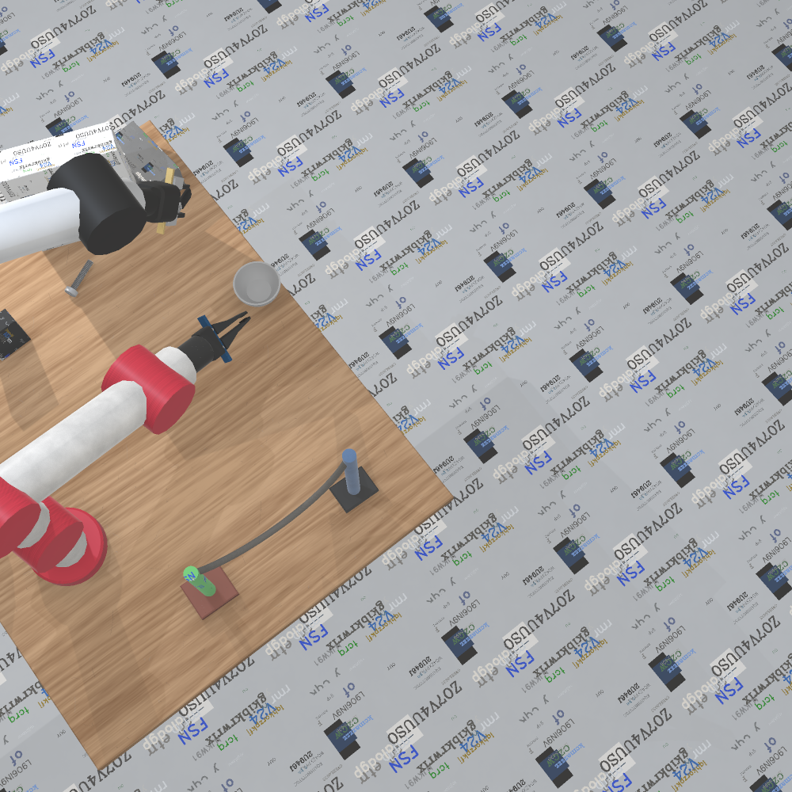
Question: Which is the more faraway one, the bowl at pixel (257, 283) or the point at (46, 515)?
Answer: bowl at pixel (257, 283)

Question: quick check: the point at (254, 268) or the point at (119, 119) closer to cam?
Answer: point at (254, 268)

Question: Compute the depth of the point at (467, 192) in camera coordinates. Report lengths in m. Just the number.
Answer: 3.12

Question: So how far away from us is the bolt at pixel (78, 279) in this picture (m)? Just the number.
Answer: 2.02

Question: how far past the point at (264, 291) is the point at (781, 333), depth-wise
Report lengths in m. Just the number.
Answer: 0.98

